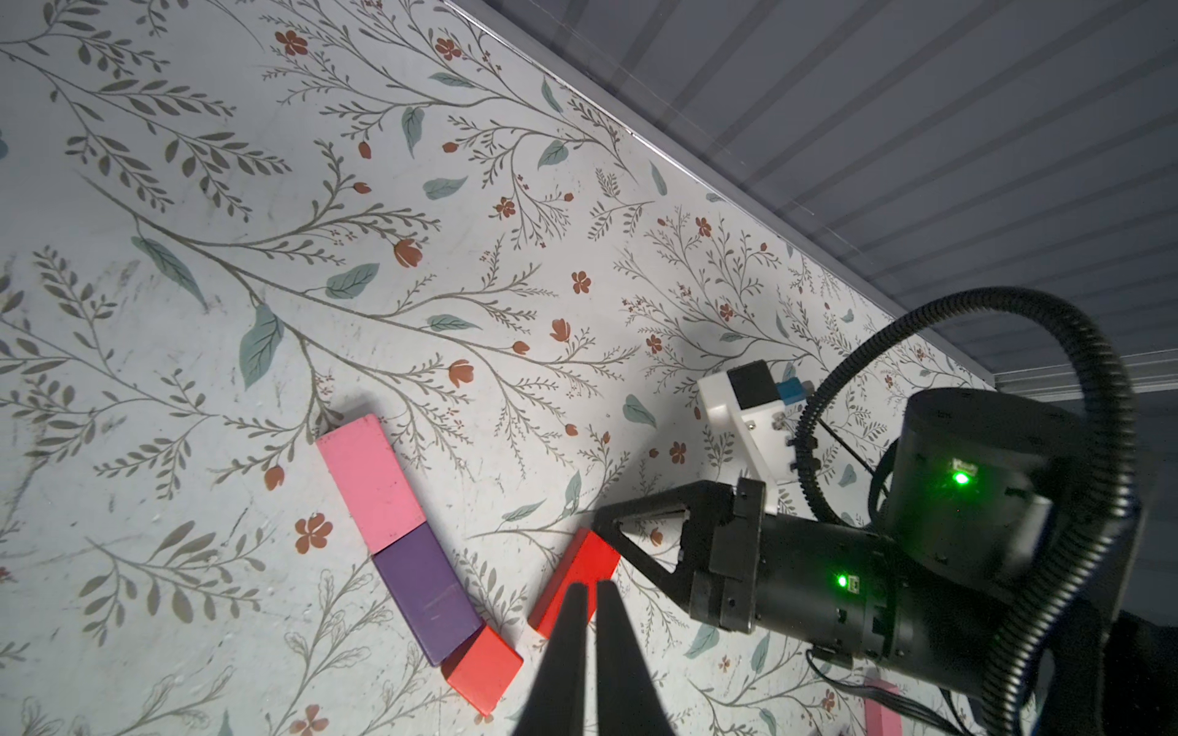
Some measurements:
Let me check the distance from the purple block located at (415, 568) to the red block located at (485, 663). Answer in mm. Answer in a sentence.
From the purple block located at (415, 568) to the red block located at (485, 663) it is 60 millimetres.
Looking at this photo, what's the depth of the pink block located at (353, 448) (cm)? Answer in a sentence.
The depth of the pink block located at (353, 448) is 20.3 centimetres.
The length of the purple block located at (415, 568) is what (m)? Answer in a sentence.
Lengthwise, the purple block located at (415, 568) comes in at around 0.059 metres.
